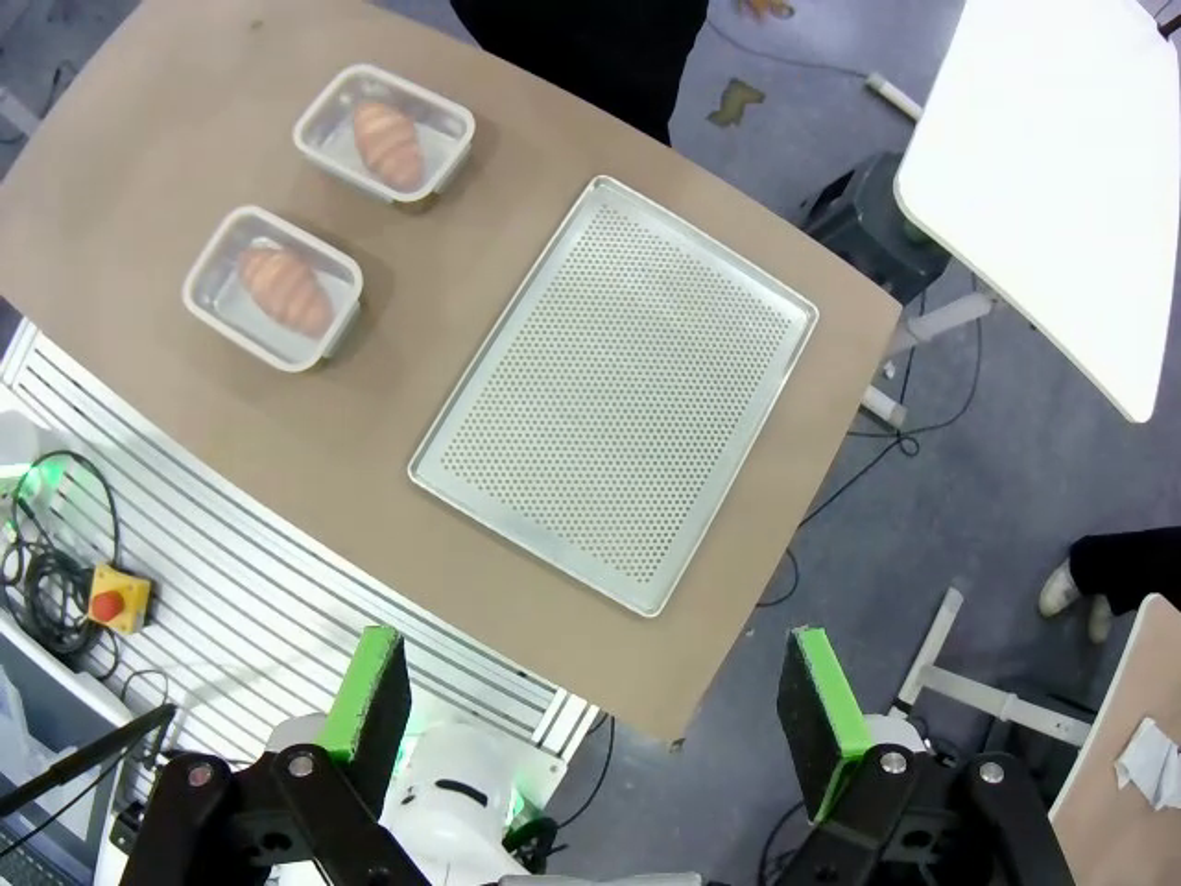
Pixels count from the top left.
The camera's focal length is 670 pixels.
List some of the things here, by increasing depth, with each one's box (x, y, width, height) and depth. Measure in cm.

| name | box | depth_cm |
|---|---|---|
| croissant | [238, 247, 96, 91] | 64.3 |
| clear plastic container | [183, 207, 181, 166] | 65.3 |
| clear plastic container | [293, 65, 181, 138] | 70.0 |
| croissant | [352, 102, 72, 90] | 70.8 |
| perforated metal tray | [410, 177, 407, 440] | 71.7 |
| white table | [0, 321, 598, 487] | 78.1 |
| white table | [895, 0, 286, 421] | 83.1 |

